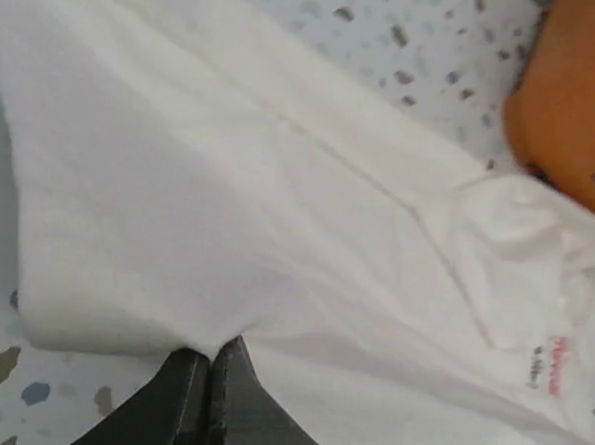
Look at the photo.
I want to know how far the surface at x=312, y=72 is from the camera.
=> The camera is 17in from the surface at x=312, y=72.
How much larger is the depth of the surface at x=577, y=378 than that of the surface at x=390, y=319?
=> Close to 6in.
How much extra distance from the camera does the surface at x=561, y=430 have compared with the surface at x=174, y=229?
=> The gap is 8in.
